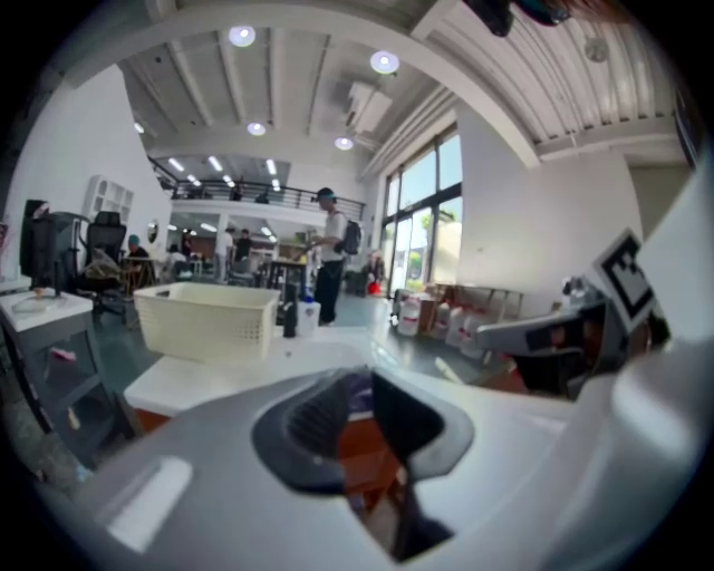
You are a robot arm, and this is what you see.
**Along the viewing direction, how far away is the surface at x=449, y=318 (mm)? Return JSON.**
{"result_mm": 1935}

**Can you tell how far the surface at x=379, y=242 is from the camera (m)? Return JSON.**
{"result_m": 5.557}

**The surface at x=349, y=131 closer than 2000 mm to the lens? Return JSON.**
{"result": false}

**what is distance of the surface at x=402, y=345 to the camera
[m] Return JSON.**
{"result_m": 1.787}

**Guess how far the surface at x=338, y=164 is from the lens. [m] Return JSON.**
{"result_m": 5.691}

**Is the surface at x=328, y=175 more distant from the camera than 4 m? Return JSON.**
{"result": true}

